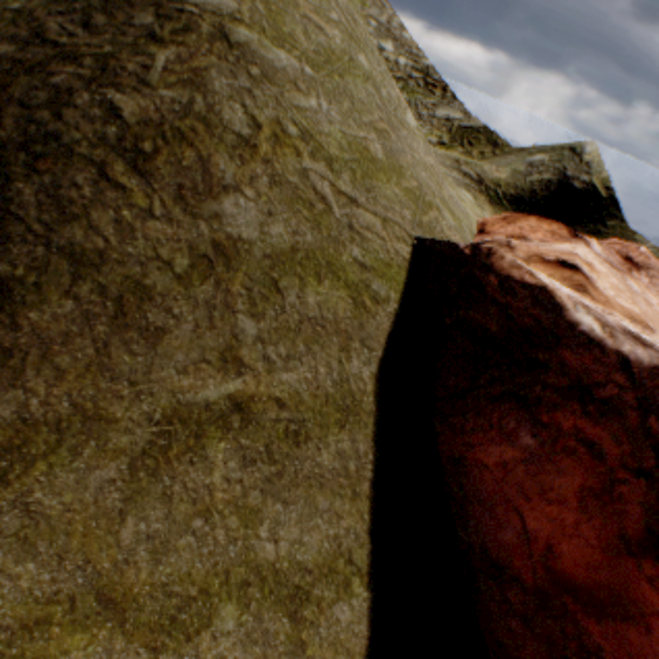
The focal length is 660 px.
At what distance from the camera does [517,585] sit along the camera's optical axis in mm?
15439

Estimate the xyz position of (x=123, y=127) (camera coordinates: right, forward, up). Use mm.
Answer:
(-4976, 16568, 4740)

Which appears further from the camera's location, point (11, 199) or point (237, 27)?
point (237, 27)

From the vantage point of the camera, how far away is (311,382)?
15.7 metres

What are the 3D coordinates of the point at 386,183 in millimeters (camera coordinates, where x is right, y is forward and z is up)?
(1605, 19788, 4061)

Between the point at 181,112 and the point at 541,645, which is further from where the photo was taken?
the point at 181,112

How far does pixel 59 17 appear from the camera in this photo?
62.5 feet

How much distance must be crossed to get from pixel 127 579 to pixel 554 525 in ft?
31.1

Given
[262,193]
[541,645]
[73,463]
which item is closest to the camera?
[73,463]

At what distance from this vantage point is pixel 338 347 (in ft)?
54.2

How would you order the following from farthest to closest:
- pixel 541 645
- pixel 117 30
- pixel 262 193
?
1. pixel 117 30
2. pixel 262 193
3. pixel 541 645

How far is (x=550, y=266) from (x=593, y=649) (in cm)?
1008

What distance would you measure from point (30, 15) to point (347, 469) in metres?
15.2

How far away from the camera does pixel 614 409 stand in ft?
51.1

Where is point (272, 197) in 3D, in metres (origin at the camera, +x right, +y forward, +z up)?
(-1.45, 17.08, 3.18)

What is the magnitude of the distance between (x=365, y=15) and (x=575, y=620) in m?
47.9

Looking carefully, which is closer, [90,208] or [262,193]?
[90,208]

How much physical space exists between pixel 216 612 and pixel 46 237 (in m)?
8.76

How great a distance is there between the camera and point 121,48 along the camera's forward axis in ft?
59.4

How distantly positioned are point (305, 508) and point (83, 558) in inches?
189

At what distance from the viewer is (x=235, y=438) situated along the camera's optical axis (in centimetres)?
1423

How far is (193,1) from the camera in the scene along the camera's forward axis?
19.4 meters

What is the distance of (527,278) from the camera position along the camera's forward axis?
17.4 metres
